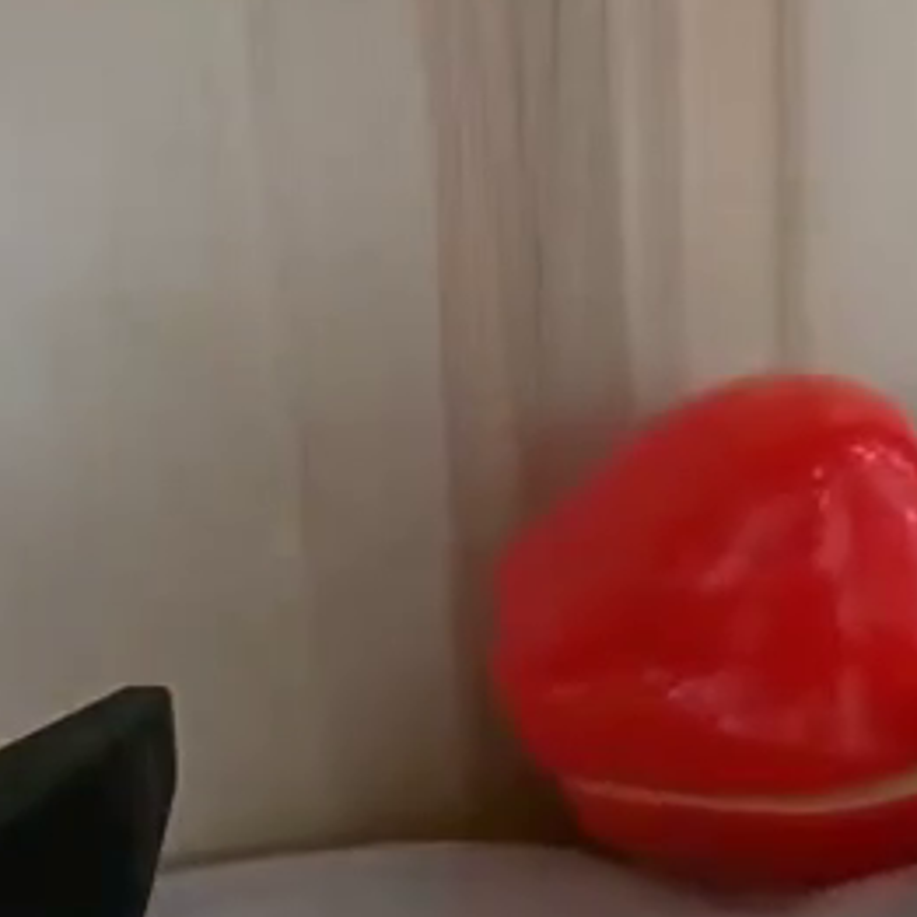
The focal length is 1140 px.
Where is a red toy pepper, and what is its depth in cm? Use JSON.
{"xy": [761, 631], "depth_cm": 12.2}
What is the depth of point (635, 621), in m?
0.126
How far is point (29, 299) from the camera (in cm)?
13.6
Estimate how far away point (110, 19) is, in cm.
13.5
